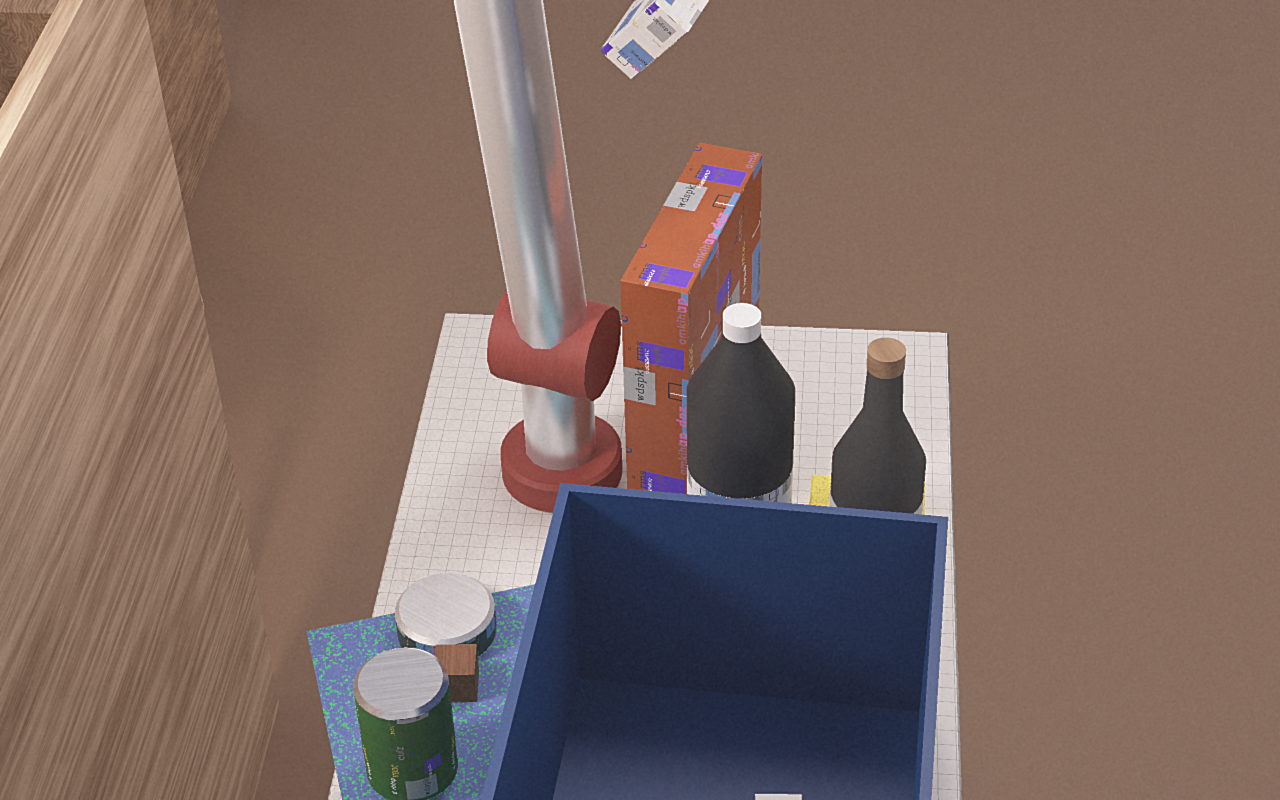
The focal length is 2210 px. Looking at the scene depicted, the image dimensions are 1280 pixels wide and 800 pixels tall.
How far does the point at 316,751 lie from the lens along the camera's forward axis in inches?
103.32

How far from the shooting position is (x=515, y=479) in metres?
2.003

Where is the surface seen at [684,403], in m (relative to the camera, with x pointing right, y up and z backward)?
(0.038, -0.003, -1.878)

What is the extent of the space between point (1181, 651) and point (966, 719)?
0.294 m

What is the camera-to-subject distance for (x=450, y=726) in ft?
5.713

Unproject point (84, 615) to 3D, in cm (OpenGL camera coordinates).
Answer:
(-48.7, -18.9, -194.0)

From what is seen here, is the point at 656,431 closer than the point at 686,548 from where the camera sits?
No

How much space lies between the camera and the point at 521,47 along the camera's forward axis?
1651 mm

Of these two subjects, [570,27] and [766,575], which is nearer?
[766,575]

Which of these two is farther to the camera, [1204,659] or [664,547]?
[1204,659]

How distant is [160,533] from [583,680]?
20.77 inches

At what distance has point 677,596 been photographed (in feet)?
5.821

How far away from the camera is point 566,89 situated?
368.3cm

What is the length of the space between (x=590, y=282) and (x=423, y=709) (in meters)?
1.649

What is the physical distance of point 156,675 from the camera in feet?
7.099

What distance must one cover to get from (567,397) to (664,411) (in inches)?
4.06

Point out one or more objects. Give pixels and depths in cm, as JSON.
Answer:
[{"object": "cube", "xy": [460, 670], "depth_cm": 182.5}, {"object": "can", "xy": [406, 724], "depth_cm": 169.8}]

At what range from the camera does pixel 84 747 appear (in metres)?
1.955
